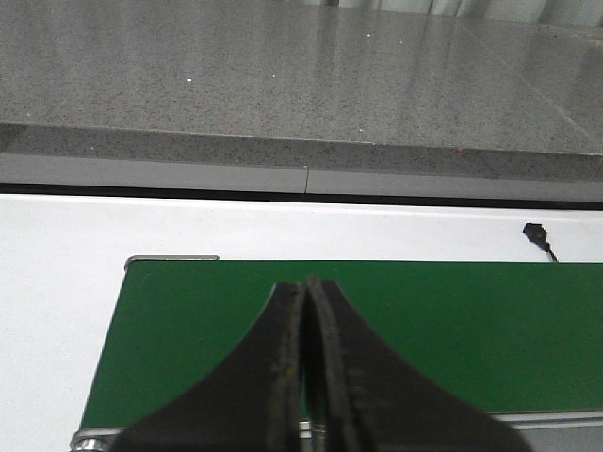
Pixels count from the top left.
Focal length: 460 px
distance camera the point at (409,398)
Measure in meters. about 0.063 m
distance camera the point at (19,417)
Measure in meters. about 0.356 m
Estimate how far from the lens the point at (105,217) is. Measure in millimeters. about 550 mm
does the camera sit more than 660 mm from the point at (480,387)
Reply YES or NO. NO
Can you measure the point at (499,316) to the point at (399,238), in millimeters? about 193 mm
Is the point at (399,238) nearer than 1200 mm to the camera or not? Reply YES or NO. YES
